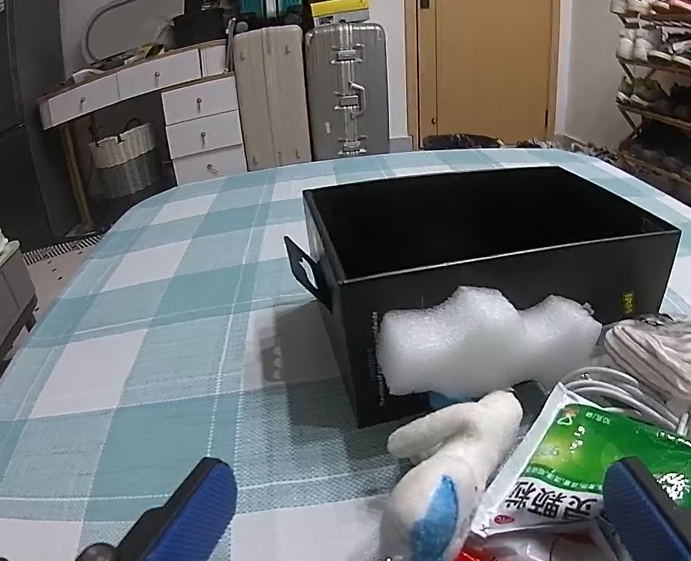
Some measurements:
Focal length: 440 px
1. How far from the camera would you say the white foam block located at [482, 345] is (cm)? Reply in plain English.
The white foam block located at [482, 345] sits 14.9 centimeters from the camera.
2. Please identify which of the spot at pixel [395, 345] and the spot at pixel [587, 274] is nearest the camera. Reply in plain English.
Looking at the spot at pixel [395, 345] and the spot at pixel [587, 274], what sits nearer the lens is the spot at pixel [395, 345].
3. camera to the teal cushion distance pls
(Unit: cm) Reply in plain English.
I can't answer that: there isn't a teal cushion in the photo.
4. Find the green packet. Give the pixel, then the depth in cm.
[593, 440], 12.1 centimeters
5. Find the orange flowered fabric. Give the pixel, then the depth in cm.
I don't see the orange flowered fabric anywhere in the frame.
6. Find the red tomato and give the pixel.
I can't answer that: there isn't a red tomato in the photo.
